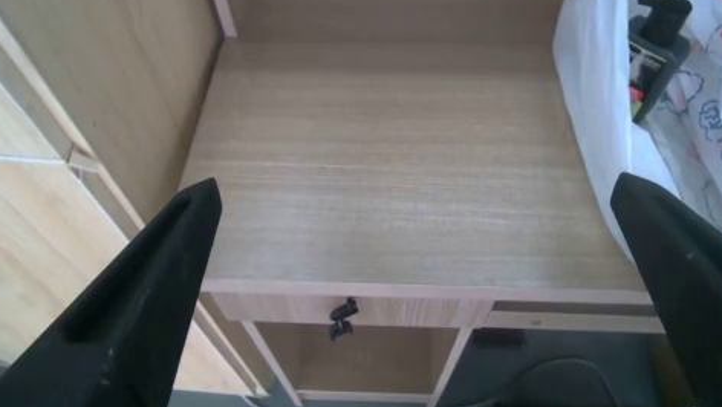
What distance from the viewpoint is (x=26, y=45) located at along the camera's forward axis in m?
0.315

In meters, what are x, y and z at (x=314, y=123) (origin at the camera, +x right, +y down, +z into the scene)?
(-0.050, -0.083, 0.530)

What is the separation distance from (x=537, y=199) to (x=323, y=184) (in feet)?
0.671

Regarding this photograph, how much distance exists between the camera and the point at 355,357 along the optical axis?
96.2 cm

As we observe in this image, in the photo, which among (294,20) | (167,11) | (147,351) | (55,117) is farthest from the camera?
(294,20)

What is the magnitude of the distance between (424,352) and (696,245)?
0.912 meters

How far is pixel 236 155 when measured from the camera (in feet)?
1.664

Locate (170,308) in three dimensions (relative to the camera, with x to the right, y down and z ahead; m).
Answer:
(-0.038, 0.021, 0.099)

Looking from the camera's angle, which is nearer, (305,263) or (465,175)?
(305,263)

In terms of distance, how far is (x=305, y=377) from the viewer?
941mm

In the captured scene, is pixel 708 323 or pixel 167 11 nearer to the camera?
pixel 708 323

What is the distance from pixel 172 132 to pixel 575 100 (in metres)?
0.401

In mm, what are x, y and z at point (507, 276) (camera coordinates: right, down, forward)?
(125, 63, 432)

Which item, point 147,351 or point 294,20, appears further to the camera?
point 294,20

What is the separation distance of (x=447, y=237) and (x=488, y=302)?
3.69 inches

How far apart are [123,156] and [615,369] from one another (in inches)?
41.68

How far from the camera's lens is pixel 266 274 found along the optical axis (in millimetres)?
433

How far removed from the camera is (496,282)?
0.428 metres

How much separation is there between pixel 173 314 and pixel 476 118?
18.74 inches

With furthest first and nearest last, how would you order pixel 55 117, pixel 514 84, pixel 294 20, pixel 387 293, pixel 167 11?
pixel 294 20 > pixel 514 84 > pixel 167 11 > pixel 387 293 > pixel 55 117

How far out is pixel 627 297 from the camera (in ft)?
1.422

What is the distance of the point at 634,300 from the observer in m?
0.436

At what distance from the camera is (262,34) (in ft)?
1.999
